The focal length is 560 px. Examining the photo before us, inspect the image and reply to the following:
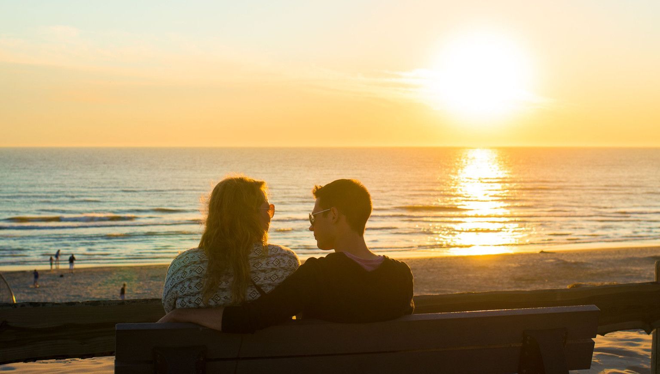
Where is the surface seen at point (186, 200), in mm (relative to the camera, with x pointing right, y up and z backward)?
(-13055, -1268, -51250)

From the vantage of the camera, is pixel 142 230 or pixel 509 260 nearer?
pixel 509 260

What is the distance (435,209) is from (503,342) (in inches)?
1671

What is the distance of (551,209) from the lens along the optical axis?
42.4m

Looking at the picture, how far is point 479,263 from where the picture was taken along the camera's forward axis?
20.5 m

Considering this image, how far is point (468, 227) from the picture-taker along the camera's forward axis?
34.2 metres

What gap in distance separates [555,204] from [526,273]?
3066cm

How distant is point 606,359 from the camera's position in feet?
20.2

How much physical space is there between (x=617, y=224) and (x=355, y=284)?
36.0 metres

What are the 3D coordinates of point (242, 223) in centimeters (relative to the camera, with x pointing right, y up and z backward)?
(-41, -17, -263)

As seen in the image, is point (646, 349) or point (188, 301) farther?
point (646, 349)

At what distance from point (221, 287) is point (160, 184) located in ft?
240

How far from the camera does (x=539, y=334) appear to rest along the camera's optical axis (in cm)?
285

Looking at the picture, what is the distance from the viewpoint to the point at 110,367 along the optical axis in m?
5.98

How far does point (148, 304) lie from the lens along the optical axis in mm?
3344

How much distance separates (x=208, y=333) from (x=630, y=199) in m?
55.8

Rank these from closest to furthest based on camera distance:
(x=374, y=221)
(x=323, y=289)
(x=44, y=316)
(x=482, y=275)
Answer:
(x=323, y=289) < (x=44, y=316) < (x=482, y=275) < (x=374, y=221)

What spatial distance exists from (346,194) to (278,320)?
69 cm

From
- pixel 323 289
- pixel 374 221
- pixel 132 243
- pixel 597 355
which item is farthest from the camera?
pixel 374 221

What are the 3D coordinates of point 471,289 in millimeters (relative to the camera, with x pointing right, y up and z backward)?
(3930, -2845, -15664)

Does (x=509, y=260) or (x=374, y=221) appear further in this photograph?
(x=374, y=221)

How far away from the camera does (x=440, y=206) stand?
1834 inches

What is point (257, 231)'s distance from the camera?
2684 millimetres
